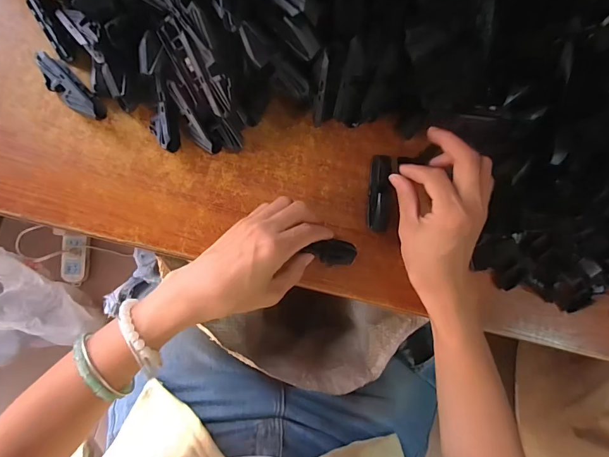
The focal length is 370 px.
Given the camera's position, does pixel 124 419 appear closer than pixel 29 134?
No

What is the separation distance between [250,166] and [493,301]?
280 millimetres

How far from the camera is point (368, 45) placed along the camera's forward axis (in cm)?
31.6

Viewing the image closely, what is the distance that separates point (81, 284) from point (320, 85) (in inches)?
31.27

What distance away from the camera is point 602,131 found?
37.1 cm

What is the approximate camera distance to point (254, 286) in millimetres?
280

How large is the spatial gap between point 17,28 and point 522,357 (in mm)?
1095

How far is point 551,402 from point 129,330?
880 millimetres

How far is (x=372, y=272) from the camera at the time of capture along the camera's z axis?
36.3cm

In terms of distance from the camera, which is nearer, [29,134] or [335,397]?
[29,134]

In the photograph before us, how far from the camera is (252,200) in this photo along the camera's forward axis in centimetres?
35.3

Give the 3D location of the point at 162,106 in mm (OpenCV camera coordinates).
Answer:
(-128, -109, 330)

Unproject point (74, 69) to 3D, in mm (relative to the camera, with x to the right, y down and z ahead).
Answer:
(-212, -146, 338)

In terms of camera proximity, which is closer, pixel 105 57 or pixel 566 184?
pixel 105 57

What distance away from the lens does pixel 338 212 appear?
0.37m

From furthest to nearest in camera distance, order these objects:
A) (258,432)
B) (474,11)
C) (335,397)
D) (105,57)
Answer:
(335,397) > (258,432) > (474,11) > (105,57)

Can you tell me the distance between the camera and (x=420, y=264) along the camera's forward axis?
1.017 ft

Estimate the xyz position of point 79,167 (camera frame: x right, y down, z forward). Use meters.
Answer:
(-0.204, -0.054, 0.329)

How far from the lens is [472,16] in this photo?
1.167ft

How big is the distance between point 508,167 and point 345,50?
0.21 m

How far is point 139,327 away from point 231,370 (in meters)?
0.19

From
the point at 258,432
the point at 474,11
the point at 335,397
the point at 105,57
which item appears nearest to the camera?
the point at 105,57

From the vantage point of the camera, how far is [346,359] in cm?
47.3
